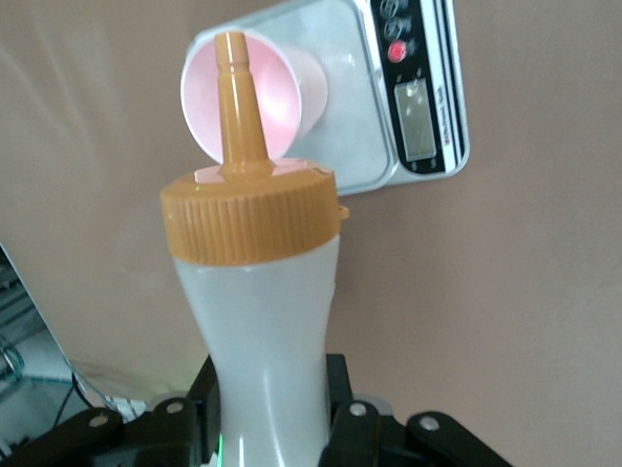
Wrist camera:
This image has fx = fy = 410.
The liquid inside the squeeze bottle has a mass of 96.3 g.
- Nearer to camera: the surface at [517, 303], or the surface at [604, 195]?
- The surface at [604, 195]
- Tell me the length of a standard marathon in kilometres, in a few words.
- About 42.2 kilometres
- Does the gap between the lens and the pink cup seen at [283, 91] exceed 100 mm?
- Yes
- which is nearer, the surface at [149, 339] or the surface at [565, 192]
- The surface at [565, 192]
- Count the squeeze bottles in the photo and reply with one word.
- One
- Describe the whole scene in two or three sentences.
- A black gripper holds a white squeeze bottle with an orange-brown nozzle cap above a plain tan surface. Behind it, a cup with a pink interior lies on its side on a digital scale. Some equipment and cables are visible past the edge of the surface at the lower left.
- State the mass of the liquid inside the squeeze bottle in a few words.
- 96.3 g
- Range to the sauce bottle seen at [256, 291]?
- Roughly 98 mm
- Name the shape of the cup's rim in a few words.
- Round, like a circle
